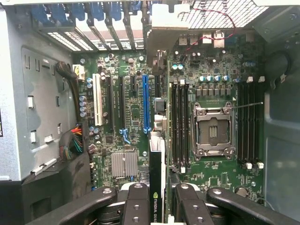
Query: how far the heatsink at pixel (124, 164) from the processor socket at pixel (213, 131)
Result: 16.7 centimetres
Query: is the heatsink at pixel (124, 164) thinner than 10 centimetres across
Result: Yes
Query: What's the z-distance of the heatsink at pixel (124, 164) from the camera?
Result: 32.3 centimetres
